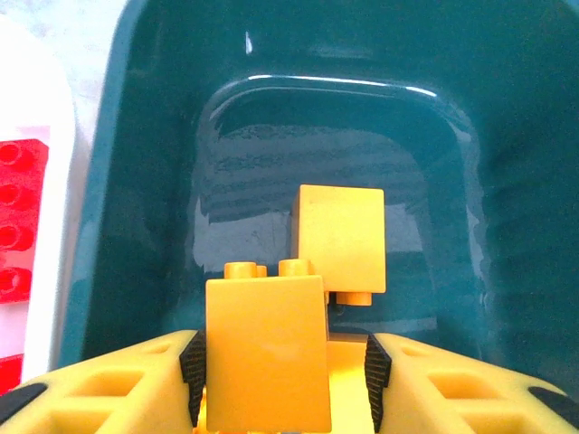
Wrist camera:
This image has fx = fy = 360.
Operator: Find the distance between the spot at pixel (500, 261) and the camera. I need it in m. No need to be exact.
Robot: That's 0.16 m.
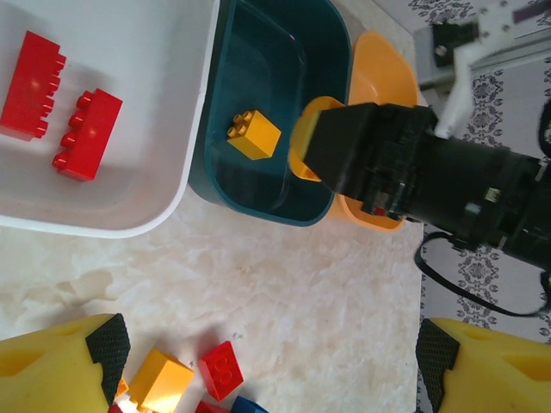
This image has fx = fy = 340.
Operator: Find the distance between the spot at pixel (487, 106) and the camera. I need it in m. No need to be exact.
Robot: That's 0.66 m.
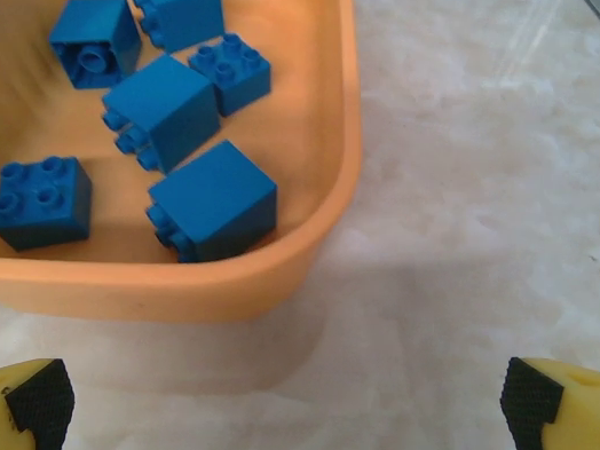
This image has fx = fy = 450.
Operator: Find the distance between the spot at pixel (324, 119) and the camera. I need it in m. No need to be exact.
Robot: That's 0.21 m.
